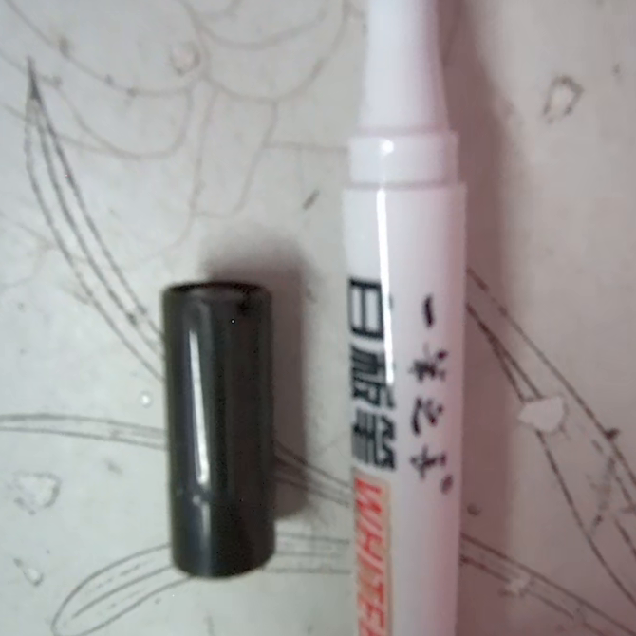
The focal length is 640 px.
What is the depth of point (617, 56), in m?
0.07
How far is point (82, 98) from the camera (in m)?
0.08
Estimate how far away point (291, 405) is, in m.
0.09
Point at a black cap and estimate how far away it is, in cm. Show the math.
Position in the image: (220, 430)
Edge pixels: (215, 280), (225, 577)
Size in the image = sqrt((225 - 215)**2 + (577 - 280)**2) = 297 px
Real size ~ 3.5 cm
Depth = focal length * real size / size in the image = 640 * 3.5 / 297 = 7.5 cm
